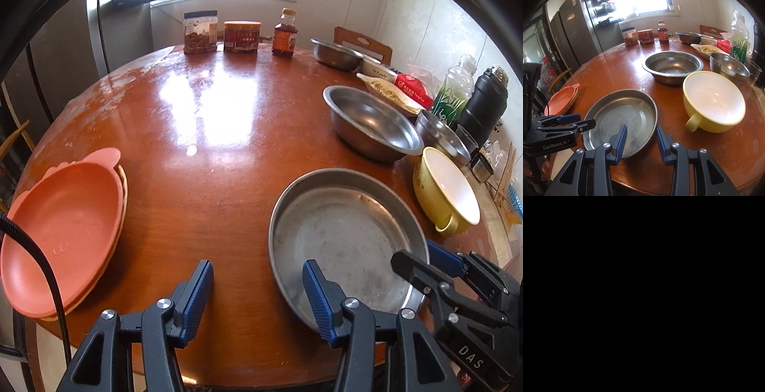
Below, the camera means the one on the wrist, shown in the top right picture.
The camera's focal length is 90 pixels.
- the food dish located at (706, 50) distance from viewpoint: 286 millimeters
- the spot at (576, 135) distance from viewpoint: 96 millimeters
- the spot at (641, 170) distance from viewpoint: 102 millimeters
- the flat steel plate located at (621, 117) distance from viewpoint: 163 millimeters
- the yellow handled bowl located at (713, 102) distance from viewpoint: 139 millimeters
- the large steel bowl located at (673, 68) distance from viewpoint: 241 millimeters
